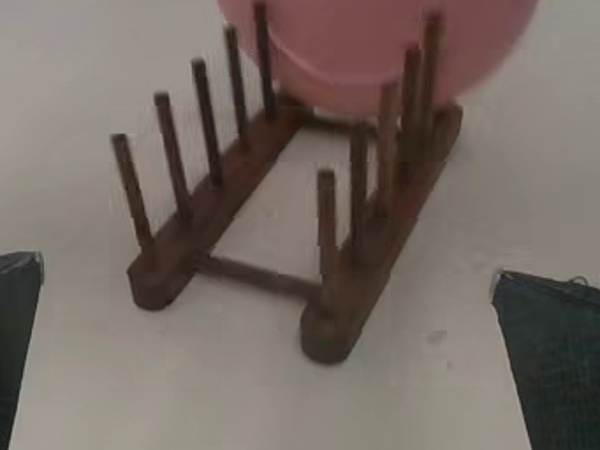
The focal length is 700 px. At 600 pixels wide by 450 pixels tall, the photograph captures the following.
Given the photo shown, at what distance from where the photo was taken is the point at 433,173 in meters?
0.414

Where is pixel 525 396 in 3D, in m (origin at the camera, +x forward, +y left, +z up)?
(0.099, -0.031, -0.024)

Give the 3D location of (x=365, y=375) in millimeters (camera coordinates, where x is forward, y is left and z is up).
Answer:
(315, -29, -68)

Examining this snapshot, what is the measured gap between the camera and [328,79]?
439 mm

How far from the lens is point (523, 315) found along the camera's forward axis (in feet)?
0.330

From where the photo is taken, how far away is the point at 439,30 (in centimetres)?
37.8

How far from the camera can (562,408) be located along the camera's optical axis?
8.8cm

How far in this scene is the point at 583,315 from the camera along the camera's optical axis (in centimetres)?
8.5

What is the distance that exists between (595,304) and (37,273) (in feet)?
0.245

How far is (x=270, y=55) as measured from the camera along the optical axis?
443 mm

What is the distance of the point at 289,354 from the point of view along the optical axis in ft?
1.076

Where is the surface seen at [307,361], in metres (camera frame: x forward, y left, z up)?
(0.324, -0.003, -0.064)

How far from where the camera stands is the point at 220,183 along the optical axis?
408mm
